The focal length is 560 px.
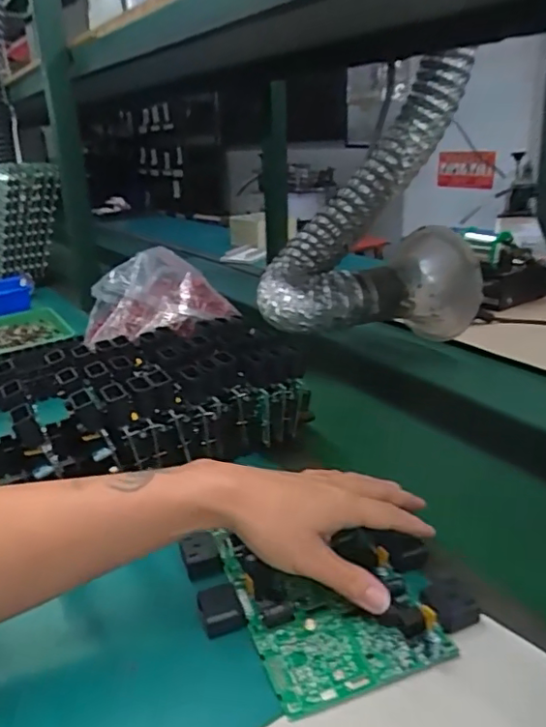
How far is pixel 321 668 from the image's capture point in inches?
13.95

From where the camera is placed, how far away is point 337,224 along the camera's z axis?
2.766ft

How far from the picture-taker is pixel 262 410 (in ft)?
1.83

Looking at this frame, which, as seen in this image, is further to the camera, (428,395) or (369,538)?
(428,395)

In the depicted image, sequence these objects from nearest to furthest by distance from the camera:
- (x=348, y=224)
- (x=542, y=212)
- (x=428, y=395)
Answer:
(x=428, y=395) < (x=348, y=224) < (x=542, y=212)

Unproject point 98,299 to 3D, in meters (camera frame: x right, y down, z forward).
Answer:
(-0.269, -0.099, 0.868)

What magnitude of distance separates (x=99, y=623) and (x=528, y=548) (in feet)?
1.31

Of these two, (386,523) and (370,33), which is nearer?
(386,523)

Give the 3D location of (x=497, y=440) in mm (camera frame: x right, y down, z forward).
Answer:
(244, 84, 613)

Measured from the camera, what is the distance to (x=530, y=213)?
2.32 m

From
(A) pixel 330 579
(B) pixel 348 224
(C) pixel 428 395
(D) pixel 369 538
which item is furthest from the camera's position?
(B) pixel 348 224

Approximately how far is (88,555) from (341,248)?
620 millimetres

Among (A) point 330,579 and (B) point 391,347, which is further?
(B) point 391,347

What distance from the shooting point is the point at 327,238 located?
83.6 cm

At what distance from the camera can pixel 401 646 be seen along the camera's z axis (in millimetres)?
364

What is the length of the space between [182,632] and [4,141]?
1.50m

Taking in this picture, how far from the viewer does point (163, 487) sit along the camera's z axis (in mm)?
362

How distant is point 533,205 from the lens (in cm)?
225.5

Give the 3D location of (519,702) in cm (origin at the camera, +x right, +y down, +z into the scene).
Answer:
(14.4, 19.8, 32.9)

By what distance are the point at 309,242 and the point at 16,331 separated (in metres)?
0.53

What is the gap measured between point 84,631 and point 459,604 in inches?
10.13

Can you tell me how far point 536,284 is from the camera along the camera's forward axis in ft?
3.32

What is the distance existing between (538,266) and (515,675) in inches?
31.71
